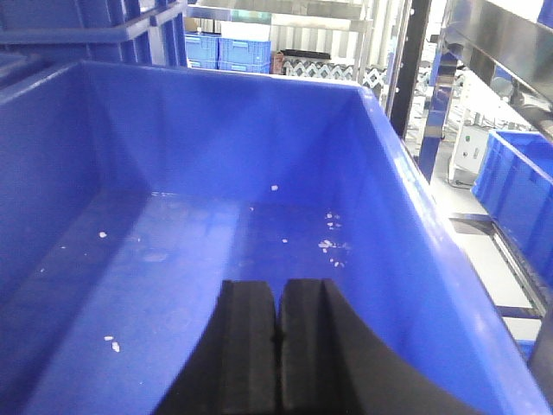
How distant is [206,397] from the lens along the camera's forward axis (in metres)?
0.073

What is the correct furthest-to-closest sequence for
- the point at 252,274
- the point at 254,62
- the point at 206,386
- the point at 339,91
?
1. the point at 254,62
2. the point at 339,91
3. the point at 252,274
4. the point at 206,386

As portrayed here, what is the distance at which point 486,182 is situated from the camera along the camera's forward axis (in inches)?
37.68

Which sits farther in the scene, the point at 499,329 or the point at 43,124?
the point at 43,124

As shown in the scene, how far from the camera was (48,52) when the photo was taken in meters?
0.505

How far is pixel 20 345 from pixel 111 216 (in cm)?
18.9

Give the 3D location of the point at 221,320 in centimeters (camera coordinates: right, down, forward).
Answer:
(-1.2, 2.8, 9.5)

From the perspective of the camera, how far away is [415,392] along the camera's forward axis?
0.235 feet

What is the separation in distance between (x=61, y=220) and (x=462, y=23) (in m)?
0.682

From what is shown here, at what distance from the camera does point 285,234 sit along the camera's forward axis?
500 millimetres

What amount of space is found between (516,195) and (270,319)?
35.05 inches

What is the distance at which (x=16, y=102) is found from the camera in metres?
0.377

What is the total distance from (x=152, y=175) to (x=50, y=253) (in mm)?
155

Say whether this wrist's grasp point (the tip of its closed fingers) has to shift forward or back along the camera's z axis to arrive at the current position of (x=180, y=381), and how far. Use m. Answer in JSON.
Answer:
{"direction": "back", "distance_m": 0.043}

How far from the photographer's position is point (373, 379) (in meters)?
0.075

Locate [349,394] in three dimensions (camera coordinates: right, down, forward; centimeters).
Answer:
(1.3, 3.4, 7.4)

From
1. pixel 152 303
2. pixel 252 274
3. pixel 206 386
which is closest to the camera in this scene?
pixel 206 386

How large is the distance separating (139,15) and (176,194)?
0.808ft

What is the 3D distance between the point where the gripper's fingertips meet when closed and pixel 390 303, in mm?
188

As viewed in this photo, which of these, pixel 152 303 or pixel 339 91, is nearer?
pixel 152 303

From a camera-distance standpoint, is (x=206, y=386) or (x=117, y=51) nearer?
(x=206, y=386)

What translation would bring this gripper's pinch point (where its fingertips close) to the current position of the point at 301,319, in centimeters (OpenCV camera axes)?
(0.6, -0.1, -2.0)

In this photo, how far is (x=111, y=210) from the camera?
51.5cm

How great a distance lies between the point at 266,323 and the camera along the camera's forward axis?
93 mm

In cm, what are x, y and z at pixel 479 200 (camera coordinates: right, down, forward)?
(46.3, 1.6, 98.3)

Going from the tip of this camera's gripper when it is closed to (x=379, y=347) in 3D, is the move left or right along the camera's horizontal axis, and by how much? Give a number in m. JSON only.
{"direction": "right", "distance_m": 0.020}

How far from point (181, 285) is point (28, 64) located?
29.7cm
